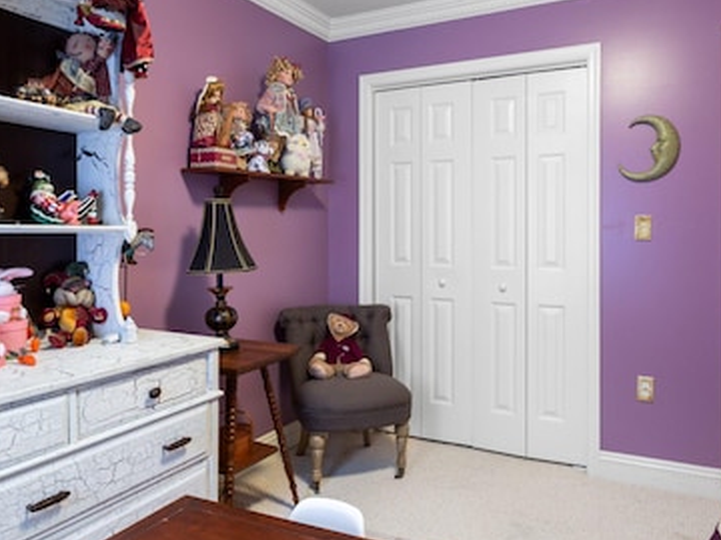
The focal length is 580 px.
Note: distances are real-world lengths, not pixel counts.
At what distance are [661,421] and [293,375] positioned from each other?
181 cm

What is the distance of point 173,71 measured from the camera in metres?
2.54

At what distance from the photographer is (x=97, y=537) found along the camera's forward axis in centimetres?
163

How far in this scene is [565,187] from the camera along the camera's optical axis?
116 inches

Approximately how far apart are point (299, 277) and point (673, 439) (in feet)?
6.89

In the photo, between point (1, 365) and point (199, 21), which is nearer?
point (1, 365)

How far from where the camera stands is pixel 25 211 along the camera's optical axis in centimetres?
194

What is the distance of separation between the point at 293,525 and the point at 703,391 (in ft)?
7.71

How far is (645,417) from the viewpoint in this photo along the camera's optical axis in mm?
2774

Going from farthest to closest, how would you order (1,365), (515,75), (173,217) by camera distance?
(515,75) → (173,217) → (1,365)

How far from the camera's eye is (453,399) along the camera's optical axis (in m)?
3.33

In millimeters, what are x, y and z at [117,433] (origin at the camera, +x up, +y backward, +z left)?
(-450, -1669, 668)

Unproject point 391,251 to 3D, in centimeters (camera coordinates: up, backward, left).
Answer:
(12, -346, -19)

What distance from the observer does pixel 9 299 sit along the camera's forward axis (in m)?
1.74

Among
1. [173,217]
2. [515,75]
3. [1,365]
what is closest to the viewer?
[1,365]

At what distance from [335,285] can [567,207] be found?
4.79 feet

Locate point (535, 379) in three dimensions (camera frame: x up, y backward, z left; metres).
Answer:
(-0.58, -3.08, -0.95)

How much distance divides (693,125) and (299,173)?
6.26 feet

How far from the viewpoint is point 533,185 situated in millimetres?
3030

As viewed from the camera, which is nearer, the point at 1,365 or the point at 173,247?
the point at 1,365

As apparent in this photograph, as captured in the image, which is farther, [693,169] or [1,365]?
[693,169]

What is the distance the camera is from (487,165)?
3151 millimetres

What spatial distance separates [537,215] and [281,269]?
4.63 ft
